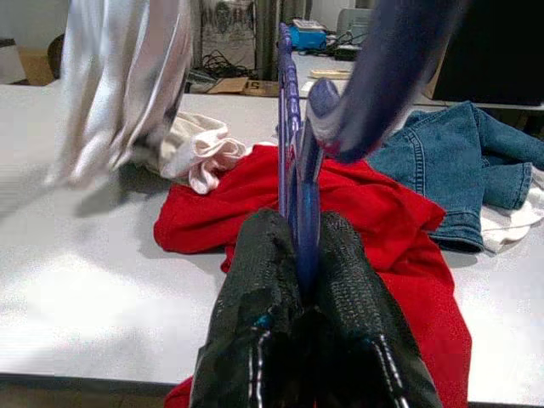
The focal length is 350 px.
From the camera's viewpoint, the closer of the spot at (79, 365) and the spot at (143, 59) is the spot at (79, 365).
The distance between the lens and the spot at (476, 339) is 10.1 inches.
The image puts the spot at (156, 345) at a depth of 9.5 inches.
